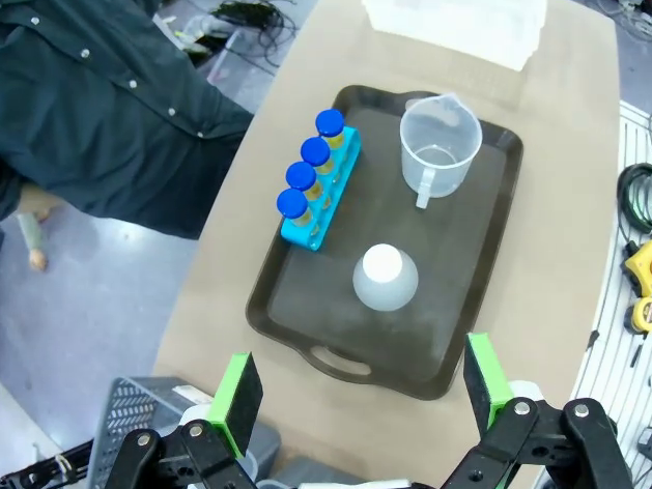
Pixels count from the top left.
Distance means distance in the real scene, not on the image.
Q: How much distance lies between the spot at (351, 115) and the spot at (232, 73), point to point?
A: 142.9cm
Q: How much distance lies between the flask at (386, 278) and the spot at (116, 286), point to point?
A: 167.2cm
Q: How much distance lies between the spot at (316, 223) and the spot at (87, 263), point to point?
A: 173.5cm
Q: How much distance lies between the spot at (503, 9) and the spot at (29, 147), point to point?
A: 69.1cm
